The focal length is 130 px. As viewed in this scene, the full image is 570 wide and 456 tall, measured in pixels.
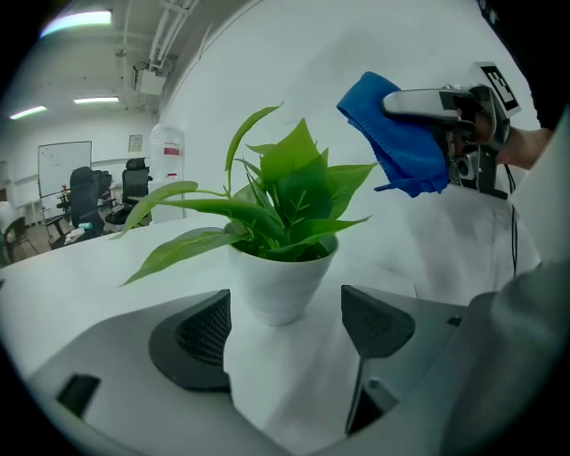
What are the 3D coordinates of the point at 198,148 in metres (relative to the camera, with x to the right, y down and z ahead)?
(-0.571, -0.505, 0.710)

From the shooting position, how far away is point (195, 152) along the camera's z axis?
74.4 centimetres

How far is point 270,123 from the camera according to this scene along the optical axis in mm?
359

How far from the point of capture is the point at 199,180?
749 millimetres

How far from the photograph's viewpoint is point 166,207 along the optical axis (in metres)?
0.91

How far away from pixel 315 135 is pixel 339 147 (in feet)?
0.23

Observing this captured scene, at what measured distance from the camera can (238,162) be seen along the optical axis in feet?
1.57

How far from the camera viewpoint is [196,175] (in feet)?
2.53

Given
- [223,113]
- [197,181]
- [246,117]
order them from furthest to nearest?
[197,181] > [223,113] > [246,117]

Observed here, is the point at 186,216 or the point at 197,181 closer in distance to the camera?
the point at 197,181

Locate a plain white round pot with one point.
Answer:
[280,283]

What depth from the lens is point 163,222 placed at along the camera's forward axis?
91.4 centimetres

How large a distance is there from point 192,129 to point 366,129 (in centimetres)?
117.8

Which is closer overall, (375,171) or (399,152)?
(399,152)

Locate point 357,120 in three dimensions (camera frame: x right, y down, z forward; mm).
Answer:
(72, -107, 106)

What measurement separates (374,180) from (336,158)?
9.6 centimetres

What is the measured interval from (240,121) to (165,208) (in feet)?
3.26

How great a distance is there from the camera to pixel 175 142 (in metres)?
0.83
